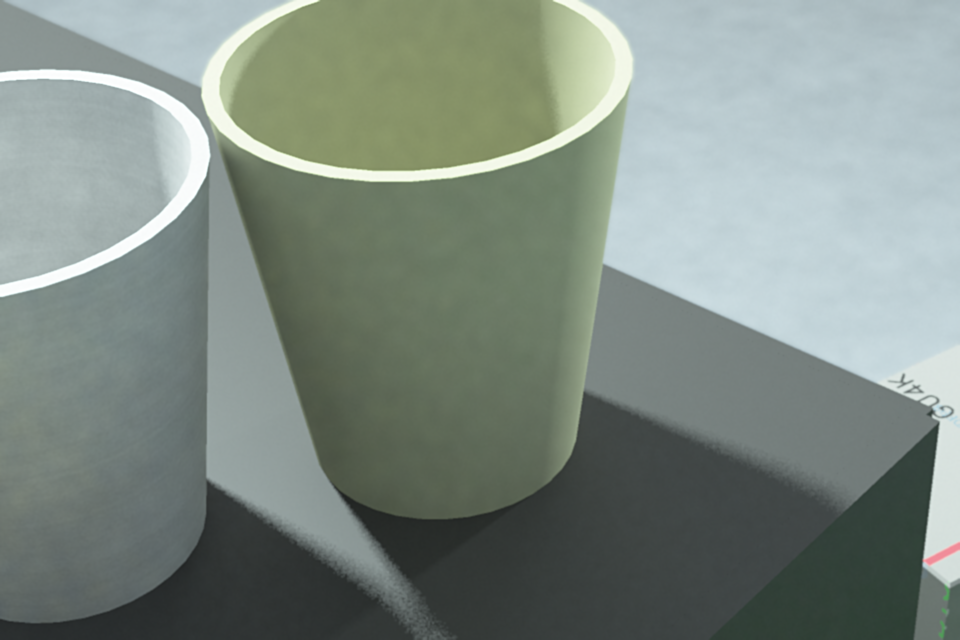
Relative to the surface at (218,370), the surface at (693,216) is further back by 176.0 centimeters.
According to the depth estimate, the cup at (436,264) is 32.2 centimeters from the camera.
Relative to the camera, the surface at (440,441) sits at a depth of 35.3 centimeters.
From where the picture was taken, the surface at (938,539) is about 47.9 centimeters away.
